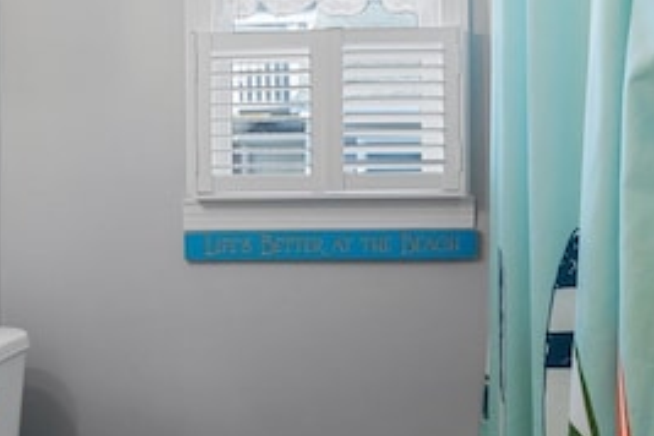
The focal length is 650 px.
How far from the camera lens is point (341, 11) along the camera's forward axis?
1.93 m

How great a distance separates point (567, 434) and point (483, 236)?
3.56 ft

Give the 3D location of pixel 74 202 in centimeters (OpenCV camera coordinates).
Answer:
(-79, -6, 199)

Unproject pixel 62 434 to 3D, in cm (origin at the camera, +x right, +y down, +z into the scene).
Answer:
(-83, 67, 204)

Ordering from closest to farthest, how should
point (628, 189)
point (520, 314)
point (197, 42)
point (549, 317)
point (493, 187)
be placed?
1. point (628, 189)
2. point (549, 317)
3. point (520, 314)
4. point (493, 187)
5. point (197, 42)

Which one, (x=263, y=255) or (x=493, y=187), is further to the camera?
(x=263, y=255)

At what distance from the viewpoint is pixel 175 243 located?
2003 mm

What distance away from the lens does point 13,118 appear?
196 cm

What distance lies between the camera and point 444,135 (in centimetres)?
194

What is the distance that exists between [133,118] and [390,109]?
80cm

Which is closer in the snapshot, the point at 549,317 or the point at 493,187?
the point at 549,317

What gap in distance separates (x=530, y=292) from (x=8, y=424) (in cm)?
134

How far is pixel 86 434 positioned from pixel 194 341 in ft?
1.46

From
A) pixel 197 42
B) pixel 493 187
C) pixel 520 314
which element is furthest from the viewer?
pixel 197 42

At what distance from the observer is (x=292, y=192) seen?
1950mm

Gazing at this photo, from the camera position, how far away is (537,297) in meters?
1.06

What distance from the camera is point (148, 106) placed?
1.96 meters

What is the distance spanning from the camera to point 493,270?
150 cm

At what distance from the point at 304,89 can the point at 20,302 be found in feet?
3.64

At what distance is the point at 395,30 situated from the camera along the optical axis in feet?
6.23

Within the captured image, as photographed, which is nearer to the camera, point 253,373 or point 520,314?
point 520,314

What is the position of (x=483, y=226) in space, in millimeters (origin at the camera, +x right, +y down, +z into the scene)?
(474, 17, 2006)

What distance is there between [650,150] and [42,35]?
1.83 m
